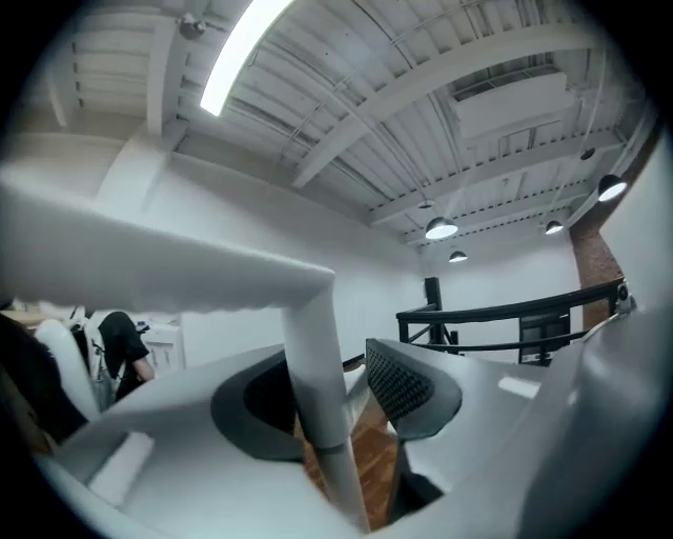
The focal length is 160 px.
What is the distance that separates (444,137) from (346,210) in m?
1.994

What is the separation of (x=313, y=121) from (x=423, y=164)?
173.3 centimetres

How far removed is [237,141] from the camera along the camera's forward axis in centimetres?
152.6

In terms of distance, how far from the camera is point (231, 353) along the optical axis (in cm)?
132.9

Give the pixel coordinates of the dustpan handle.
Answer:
(315,363)

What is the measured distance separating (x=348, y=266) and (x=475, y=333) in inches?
173.32

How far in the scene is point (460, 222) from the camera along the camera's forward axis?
363.2cm

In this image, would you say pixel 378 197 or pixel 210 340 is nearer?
pixel 210 340

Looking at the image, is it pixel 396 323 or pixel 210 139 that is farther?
pixel 396 323

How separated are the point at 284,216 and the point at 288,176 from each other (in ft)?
2.104

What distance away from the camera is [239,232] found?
161.4cm

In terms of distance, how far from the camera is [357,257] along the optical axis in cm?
294.5

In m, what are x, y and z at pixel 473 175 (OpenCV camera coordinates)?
(2.243, -1.464, 1.922)

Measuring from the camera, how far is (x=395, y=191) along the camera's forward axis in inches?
108.85

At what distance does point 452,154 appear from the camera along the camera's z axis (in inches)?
70.16

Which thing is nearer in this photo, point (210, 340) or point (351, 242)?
point (210, 340)

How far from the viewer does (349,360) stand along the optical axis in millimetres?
2383

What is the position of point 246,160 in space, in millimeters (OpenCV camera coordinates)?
(-1179, -1356, 1693)
